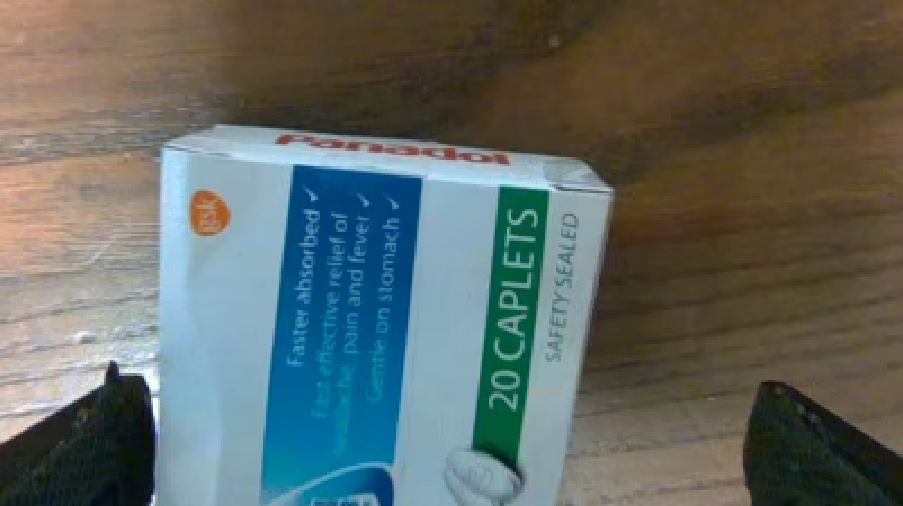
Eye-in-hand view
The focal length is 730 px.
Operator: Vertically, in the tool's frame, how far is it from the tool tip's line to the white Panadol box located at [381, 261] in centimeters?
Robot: Shift 3 cm up to line up.
